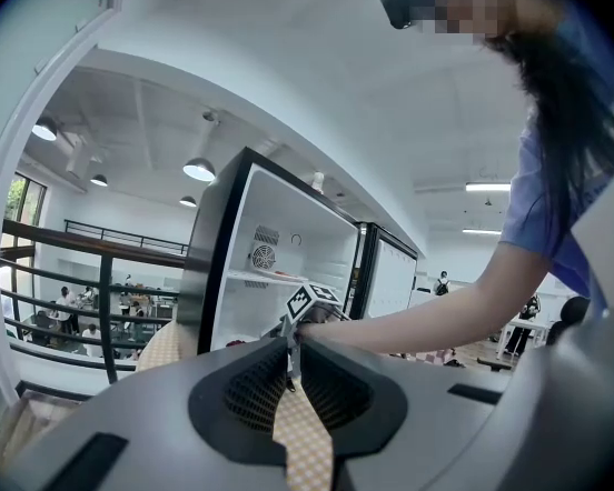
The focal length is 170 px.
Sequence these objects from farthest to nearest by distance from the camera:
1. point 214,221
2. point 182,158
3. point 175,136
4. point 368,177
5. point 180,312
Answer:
point 182,158 → point 175,136 → point 368,177 → point 180,312 → point 214,221

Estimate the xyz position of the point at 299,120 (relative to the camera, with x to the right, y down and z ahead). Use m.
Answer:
(-0.049, -1.147, 1.349)

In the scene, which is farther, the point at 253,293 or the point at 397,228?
the point at 397,228

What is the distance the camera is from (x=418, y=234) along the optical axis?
164.87 inches

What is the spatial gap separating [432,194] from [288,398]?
5.043 meters

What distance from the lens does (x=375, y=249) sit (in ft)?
1.662

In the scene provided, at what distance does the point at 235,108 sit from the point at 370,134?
6.779 feet

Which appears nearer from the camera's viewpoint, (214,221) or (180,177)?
(214,221)

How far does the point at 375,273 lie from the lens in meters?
0.506

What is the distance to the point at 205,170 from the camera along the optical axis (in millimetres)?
2211

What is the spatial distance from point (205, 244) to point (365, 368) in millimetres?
314

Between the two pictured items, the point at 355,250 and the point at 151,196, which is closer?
the point at 355,250

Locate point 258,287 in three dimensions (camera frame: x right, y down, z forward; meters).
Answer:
(-0.157, 0.137, 0.524)

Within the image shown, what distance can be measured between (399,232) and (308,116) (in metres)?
3.026

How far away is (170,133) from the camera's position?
244.0cm

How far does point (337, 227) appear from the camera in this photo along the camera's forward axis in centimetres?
51.8

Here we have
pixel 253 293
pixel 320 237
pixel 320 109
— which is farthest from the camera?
pixel 320 109

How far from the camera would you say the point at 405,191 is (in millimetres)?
3340

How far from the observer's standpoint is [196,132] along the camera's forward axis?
2.575 metres

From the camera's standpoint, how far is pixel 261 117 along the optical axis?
1.162 m

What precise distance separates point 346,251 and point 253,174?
36.4cm

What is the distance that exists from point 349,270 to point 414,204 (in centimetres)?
434.8

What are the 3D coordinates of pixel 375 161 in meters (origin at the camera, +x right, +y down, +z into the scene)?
(1.046, -1.276, 2.352)
